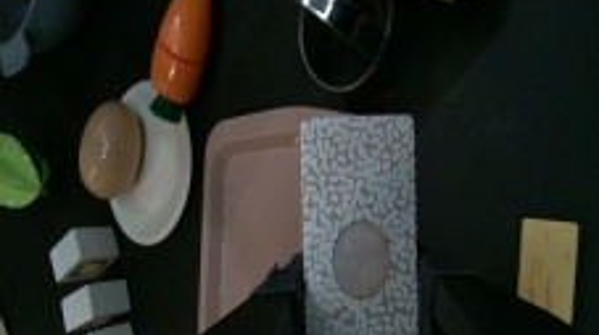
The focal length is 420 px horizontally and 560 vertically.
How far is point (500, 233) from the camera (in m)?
0.23
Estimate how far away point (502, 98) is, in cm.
23.5
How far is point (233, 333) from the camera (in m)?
0.09
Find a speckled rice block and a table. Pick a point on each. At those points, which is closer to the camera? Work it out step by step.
Speckled rice block: pixel (362, 254), depth ≈ 12.2 cm
Table: pixel (595, 96), depth ≈ 21.4 cm
Compare the depths: 12.2 < 21.4
Closer: speckled rice block
